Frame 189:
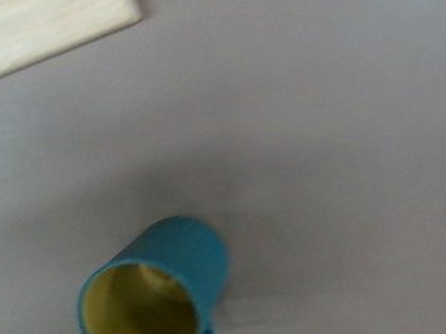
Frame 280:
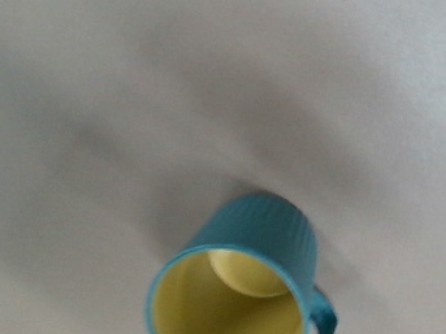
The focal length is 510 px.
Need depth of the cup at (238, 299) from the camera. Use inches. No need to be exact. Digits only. 13
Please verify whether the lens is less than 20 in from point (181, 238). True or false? true
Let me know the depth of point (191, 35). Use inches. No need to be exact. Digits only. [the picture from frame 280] 12
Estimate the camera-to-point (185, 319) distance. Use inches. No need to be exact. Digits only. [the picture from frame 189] 15
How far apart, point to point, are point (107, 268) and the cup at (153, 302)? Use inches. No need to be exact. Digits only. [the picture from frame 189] 3
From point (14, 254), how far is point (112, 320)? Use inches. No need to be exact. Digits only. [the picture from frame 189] 5
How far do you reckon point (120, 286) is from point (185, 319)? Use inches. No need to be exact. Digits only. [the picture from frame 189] 2
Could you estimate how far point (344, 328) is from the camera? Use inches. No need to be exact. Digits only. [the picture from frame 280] 13
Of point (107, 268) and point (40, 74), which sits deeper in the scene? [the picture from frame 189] point (40, 74)
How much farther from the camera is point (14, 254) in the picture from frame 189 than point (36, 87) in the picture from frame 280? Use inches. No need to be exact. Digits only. 4
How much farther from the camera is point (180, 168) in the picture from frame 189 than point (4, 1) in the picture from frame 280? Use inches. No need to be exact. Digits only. 2
